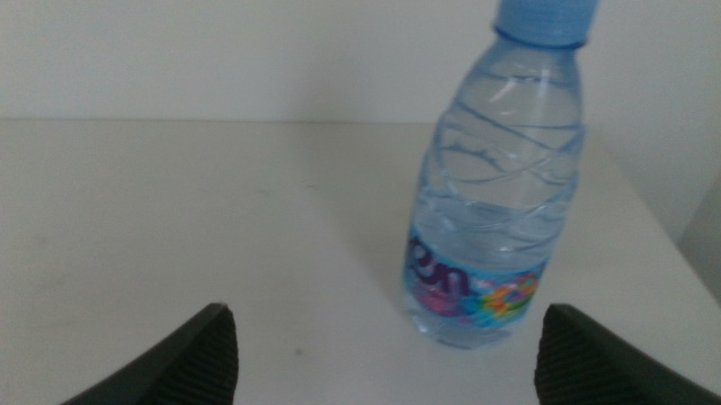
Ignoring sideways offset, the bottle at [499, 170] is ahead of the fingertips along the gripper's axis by 79 millimetres.
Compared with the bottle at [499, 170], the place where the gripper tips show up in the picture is lower.
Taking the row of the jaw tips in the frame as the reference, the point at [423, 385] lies below it.
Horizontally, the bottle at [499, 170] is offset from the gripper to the right.
